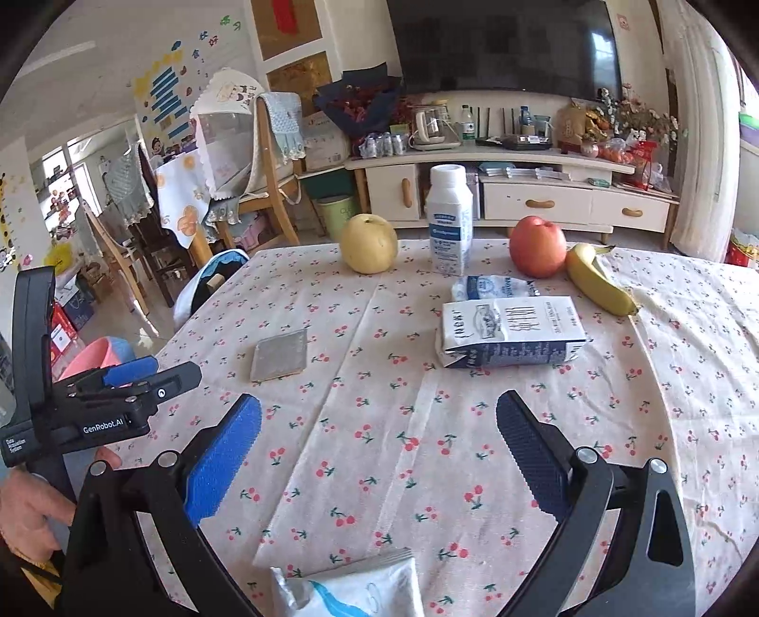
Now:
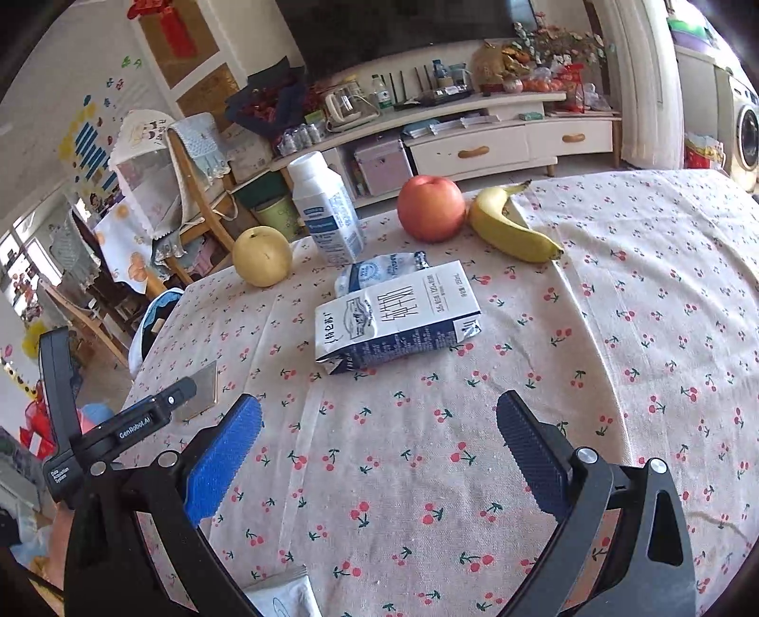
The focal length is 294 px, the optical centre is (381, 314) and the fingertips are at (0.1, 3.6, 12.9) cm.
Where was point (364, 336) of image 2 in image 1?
[495, 338]
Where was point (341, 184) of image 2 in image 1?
[471, 202]
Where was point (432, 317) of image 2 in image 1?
[551, 336]
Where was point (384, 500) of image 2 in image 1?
[498, 485]
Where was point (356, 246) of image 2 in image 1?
[465, 261]
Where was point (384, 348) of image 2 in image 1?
[511, 352]
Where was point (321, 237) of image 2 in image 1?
[440, 243]
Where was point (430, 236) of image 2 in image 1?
[535, 271]
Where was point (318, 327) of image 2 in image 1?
[447, 321]
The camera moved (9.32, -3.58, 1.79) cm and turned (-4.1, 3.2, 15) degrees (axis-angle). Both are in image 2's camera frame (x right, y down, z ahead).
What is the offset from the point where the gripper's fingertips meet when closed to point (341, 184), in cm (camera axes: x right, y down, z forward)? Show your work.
In image 1: (471, 202)
Lens distortion: too large to triangulate
Estimated depth ≈ 29.8 cm
Right of the camera ≈ -4.4 cm
Down from the camera ≈ -14.2 cm
From the fingertips = (right, down, depth) - fingertips = (-4.4, -14.2, 29.8) - (0.1, 3.6, 12.9) = (-4.5, -17.8, 16.9) cm
Between the fingers? no
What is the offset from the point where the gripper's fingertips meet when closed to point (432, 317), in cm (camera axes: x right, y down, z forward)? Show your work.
In image 1: (551, 336)
Lens distortion: too large to triangulate
Estimated depth ≈ 20.6 cm
Right of the camera = (x - centre x) · depth / focal length = (432 - 381) · 20.6 / 294 = 3.6 cm
Down from the camera = (y - centre y) · depth / focal length = (317 - 314) · 20.6 / 294 = 0.2 cm
From the fingertips = (right, down, depth) - fingertips = (3.6, 0.2, 20.6) - (0.1, 3.6, 12.9) = (3.5, -3.4, 7.7) cm
Between the fingers? no
